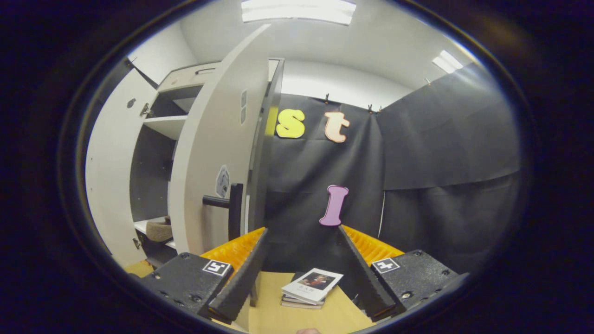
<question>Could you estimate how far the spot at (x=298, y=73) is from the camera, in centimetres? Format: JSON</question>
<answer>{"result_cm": 120.9}</answer>
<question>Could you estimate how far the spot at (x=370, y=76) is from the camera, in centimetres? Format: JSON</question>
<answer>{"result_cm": 128.8}</answer>
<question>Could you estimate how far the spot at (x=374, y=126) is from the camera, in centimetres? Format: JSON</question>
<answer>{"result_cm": 95.8}</answer>
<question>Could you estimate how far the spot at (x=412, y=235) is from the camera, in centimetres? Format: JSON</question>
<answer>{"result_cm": 56.6}</answer>
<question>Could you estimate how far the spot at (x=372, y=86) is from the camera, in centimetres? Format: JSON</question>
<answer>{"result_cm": 124.7}</answer>
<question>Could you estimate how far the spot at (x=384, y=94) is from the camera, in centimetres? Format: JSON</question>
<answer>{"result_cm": 123.7}</answer>
